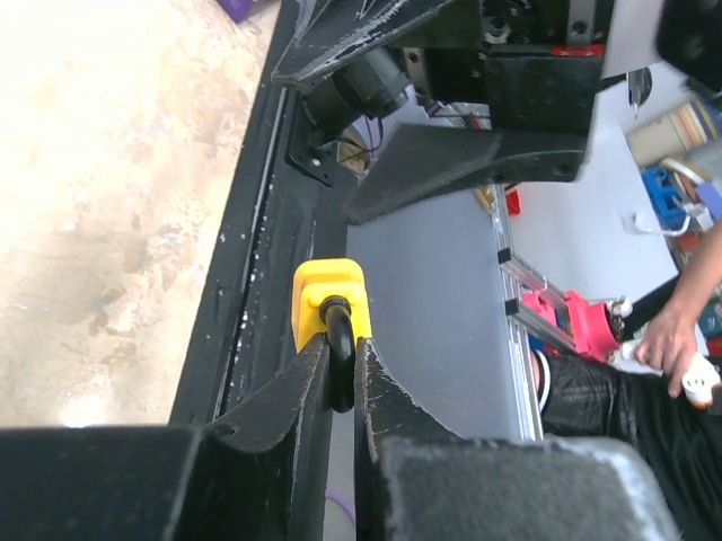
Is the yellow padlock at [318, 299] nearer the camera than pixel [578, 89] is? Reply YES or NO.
YES
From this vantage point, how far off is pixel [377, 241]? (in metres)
~0.573 metres
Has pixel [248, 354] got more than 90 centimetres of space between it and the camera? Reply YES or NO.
NO
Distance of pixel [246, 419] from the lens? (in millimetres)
~79 millimetres
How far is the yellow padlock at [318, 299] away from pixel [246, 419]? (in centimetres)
~7.0 centimetres
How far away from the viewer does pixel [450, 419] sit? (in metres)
~0.560 metres
